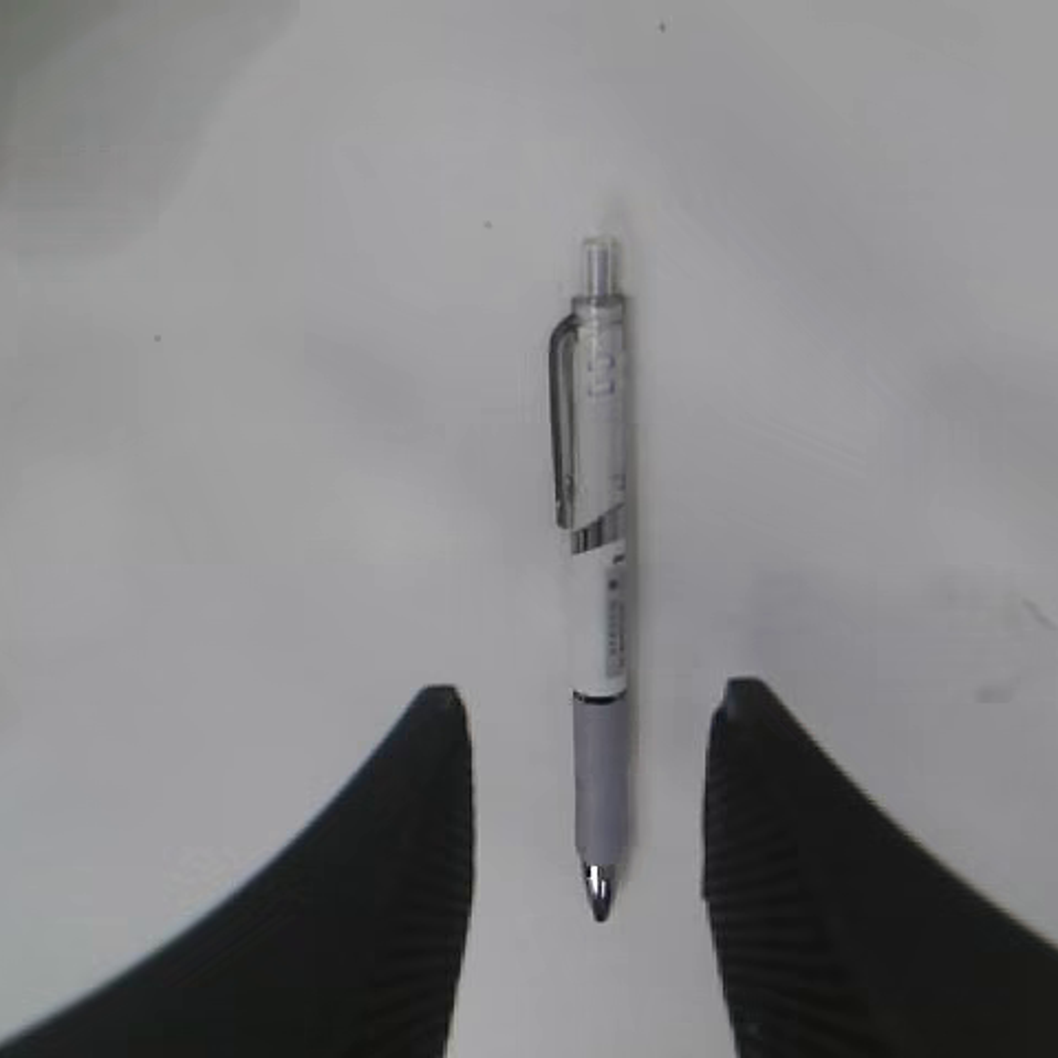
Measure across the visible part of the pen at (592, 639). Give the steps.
Physical size: about 14.9 cm
Opposite edges: (585, 243), (597, 920)
Size in the image = sqrt((597 - 585)^2 + (920 - 243)^2) = 677 px
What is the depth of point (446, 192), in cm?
21.8
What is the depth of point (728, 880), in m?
0.108
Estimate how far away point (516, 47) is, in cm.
20.9
